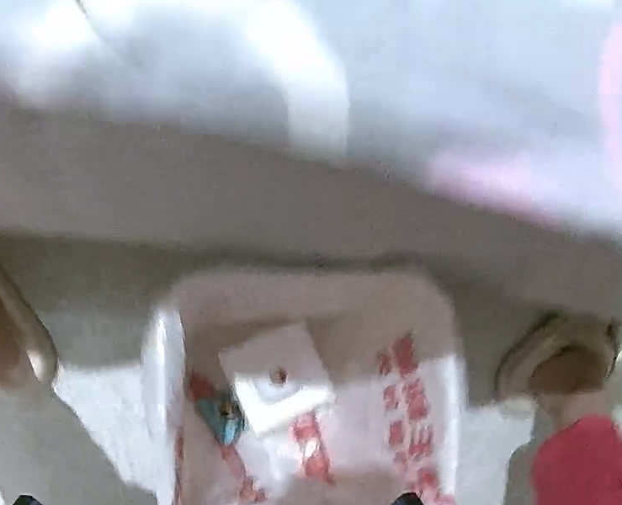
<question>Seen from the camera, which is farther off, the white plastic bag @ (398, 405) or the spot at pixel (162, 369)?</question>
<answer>The white plastic bag @ (398, 405) sits farther back.</answer>
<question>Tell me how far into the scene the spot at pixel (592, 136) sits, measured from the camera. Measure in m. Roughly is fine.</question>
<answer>It's about 0.18 m away.</answer>
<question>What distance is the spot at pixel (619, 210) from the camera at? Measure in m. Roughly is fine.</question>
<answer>Estimated at 0.18 m.</answer>
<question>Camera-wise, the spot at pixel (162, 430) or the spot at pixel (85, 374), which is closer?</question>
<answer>The spot at pixel (162, 430) sits closer.</answer>
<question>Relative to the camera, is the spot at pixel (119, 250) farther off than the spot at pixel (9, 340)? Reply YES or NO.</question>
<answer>YES</answer>
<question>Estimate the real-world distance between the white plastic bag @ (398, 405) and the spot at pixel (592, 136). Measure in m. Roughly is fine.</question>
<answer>Best guess: 0.32 m.</answer>
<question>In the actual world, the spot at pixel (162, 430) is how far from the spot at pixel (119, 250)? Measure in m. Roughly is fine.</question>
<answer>roughly 0.26 m</answer>
